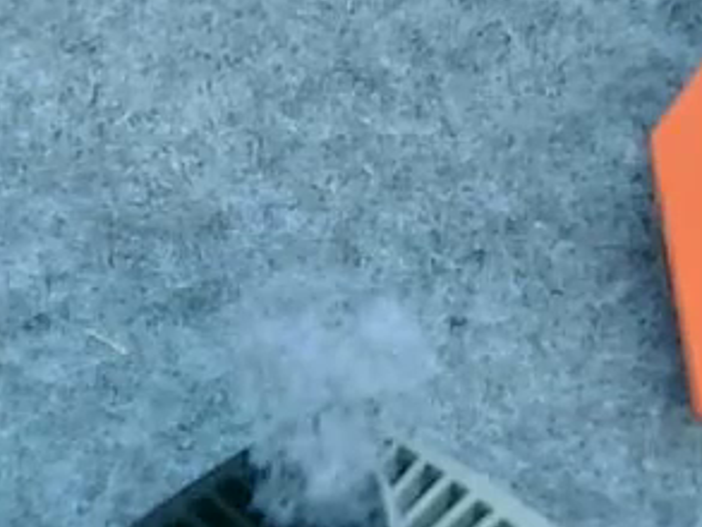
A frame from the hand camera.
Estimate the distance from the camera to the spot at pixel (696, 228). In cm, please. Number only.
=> 11.7
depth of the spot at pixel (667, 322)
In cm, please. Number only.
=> 12.7
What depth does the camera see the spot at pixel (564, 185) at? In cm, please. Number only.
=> 13.0
